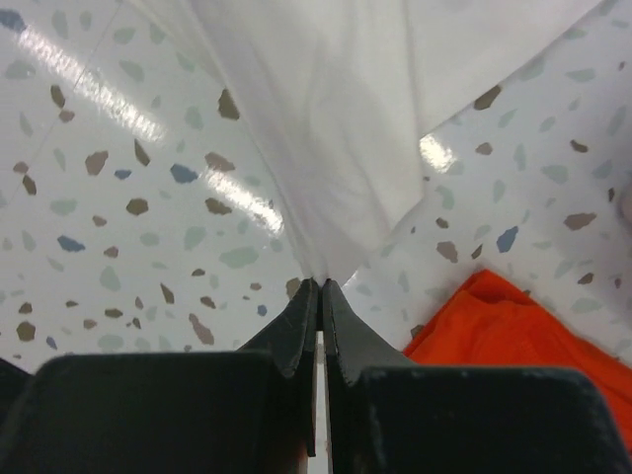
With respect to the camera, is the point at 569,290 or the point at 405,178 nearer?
the point at 405,178

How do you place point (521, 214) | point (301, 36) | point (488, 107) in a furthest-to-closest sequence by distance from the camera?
point (521, 214)
point (488, 107)
point (301, 36)

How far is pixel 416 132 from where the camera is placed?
255 millimetres

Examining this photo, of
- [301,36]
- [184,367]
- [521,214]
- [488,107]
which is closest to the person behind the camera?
[184,367]

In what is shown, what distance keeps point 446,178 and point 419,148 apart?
0.030m

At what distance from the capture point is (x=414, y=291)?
0.299 metres

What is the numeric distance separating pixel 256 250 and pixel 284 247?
2.1cm

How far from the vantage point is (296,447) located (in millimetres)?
65

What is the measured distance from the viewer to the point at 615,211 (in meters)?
0.279

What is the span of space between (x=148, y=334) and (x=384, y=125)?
24.0 cm

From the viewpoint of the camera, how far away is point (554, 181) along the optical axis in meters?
0.272

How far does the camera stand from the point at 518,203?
277 mm

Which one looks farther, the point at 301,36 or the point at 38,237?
the point at 38,237

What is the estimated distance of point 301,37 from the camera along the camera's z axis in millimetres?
235

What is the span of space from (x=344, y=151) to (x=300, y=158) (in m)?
0.030

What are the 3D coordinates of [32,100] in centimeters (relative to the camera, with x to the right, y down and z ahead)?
(-19.1, -9.4, 25.2)

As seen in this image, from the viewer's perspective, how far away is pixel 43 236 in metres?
0.281

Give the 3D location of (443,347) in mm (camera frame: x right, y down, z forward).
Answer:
(90, 78, 292)

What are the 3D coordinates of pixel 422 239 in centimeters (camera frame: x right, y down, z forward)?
(7.2, -0.3, 28.5)

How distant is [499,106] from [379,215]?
0.107 m

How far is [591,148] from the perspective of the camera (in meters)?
0.265

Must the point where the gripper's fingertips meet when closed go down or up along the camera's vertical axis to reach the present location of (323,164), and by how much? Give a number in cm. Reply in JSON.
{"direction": "up", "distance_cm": 7.1}

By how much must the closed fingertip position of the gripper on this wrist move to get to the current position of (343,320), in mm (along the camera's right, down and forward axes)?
(6, 2, -48)

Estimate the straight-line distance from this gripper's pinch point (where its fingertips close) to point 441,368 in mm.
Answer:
117

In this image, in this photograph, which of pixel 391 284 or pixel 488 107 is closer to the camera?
pixel 488 107

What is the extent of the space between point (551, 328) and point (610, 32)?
20.2cm

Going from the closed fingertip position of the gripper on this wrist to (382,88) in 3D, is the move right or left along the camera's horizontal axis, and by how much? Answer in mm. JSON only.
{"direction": "right", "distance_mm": 39}
